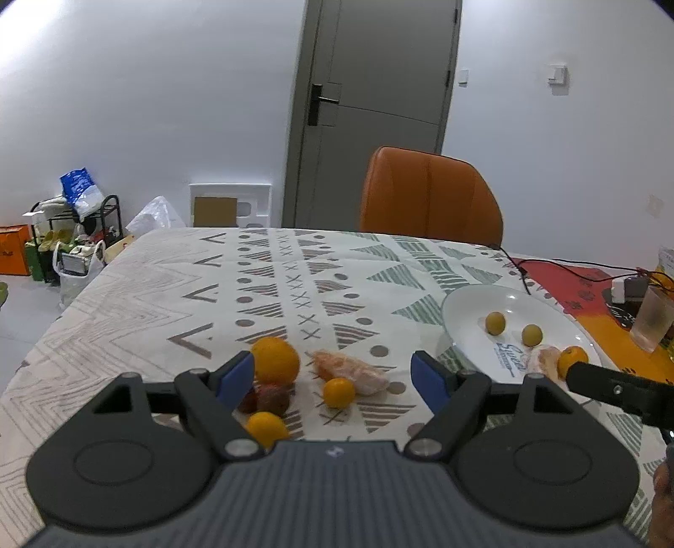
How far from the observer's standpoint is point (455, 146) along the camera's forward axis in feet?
5.04

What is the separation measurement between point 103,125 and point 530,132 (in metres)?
2.13

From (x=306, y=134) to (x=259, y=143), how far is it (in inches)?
9.98

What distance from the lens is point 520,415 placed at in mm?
65

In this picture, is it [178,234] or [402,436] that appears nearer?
[402,436]

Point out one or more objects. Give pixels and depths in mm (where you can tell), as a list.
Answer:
- small orange fruit [339, 392]: 224 mm
- plate [476, 304]: 349 mm
- orange chair [429, 197]: 848 mm
- glass [651, 320]

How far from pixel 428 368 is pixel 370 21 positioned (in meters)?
1.84

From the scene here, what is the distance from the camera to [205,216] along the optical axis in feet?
5.18

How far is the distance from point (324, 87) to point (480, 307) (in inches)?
59.44

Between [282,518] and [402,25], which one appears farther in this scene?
[402,25]

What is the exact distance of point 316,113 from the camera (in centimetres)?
147.8

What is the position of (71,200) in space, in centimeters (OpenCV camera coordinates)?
(-141.5, -43.3, 120.0)

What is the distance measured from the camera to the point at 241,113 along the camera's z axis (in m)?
1.41

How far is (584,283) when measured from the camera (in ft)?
1.84

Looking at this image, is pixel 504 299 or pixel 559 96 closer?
pixel 504 299

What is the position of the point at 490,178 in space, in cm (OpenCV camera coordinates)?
(72.7, -47.9, 127.8)

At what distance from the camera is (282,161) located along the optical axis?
1.58m

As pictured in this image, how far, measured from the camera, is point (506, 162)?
3.788 feet
